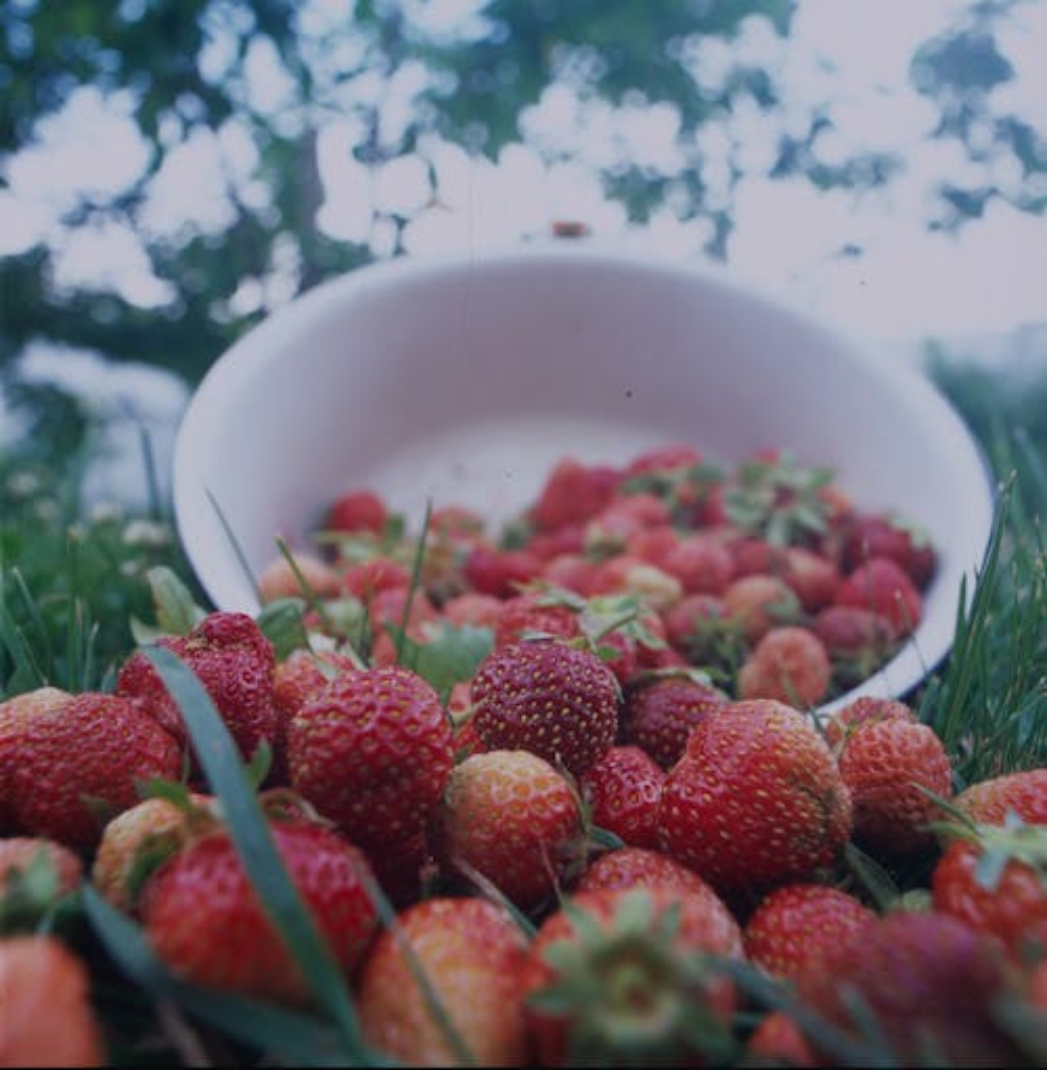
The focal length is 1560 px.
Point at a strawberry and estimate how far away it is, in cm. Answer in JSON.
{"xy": [237, 920], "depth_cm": 23.3}
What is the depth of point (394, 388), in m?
0.530
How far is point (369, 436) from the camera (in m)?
0.533
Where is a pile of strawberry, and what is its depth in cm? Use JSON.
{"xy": [643, 572], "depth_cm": 43.9}
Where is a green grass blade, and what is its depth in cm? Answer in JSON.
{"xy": [256, 844], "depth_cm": 23.6}
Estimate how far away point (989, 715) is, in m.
0.328
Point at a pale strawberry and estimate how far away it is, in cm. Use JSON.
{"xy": [754, 800], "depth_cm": 26.9}
